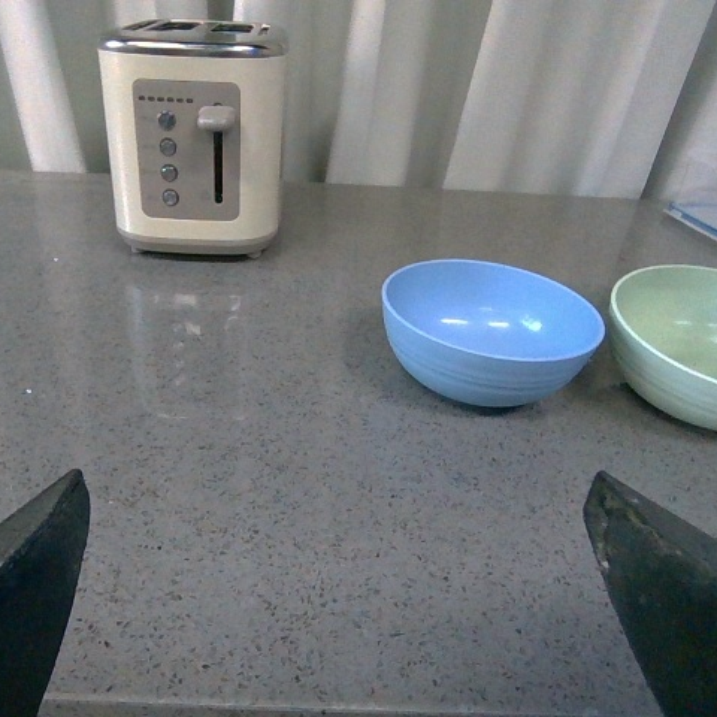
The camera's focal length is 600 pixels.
Operator question: how far should I jog the arm left/right and up/down to center on the toaster at pixel x=194, y=88?
1) left by 7.2cm and down by 2.6cm
2) right by 7.2cm and down by 2.6cm
3) left by 7.2cm and up by 2.6cm
4) right by 7.2cm and up by 2.6cm
3) left by 7.2cm and up by 2.6cm
Suppose you drive the end effector forward by 20cm. Would you still come up short of the toaster at pixel x=194, y=88?
1) No
2) Yes
2) Yes
